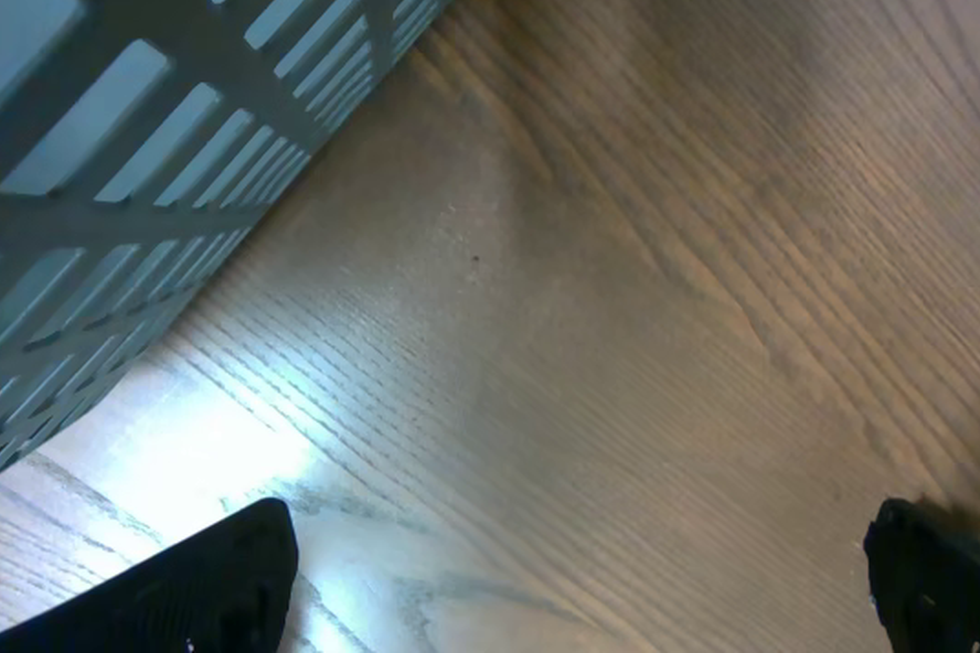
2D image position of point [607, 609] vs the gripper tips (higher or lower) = Lower.
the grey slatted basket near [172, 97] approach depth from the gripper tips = 4.7 cm.
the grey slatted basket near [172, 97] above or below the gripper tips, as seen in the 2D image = Above.
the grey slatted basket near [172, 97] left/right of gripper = Left.
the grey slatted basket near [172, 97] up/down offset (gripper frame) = Up: 6.2 cm.
